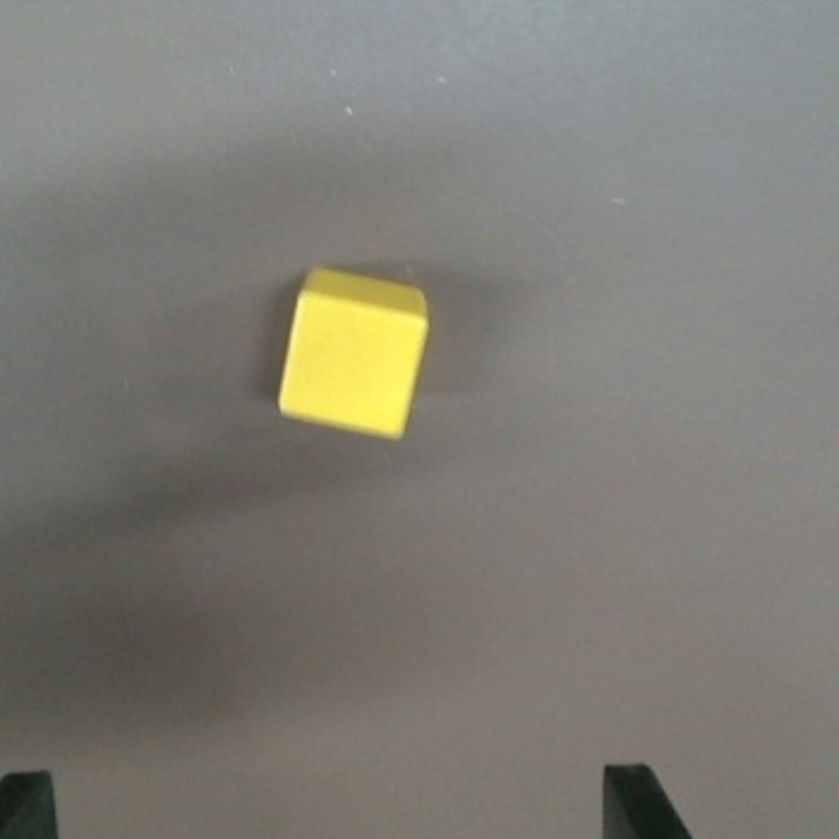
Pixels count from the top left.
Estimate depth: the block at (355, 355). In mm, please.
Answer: Looks like 368 mm.
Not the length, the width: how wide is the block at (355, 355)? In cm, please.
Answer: About 5.3 cm.
